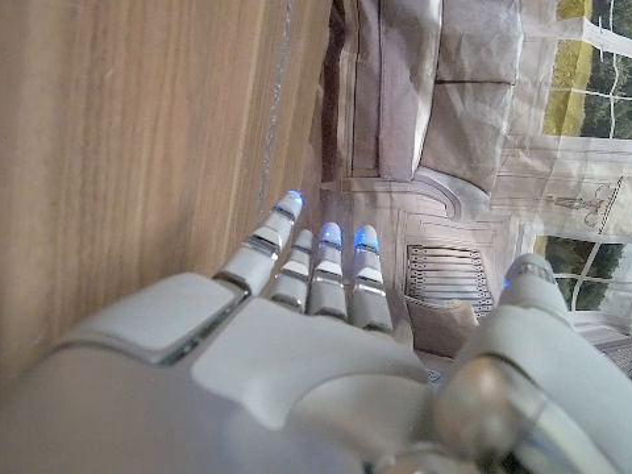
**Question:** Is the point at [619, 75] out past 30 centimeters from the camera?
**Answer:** yes

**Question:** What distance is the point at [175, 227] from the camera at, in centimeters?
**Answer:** approximately 20.7 centimeters

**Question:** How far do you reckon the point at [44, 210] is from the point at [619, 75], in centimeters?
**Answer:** approximately 79.4 centimeters

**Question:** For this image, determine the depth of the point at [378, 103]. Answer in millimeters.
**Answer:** approximately 550 millimeters

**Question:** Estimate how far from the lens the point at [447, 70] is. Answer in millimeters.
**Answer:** approximately 540 millimeters

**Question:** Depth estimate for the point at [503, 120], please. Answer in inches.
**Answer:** approximately 20.5 inches

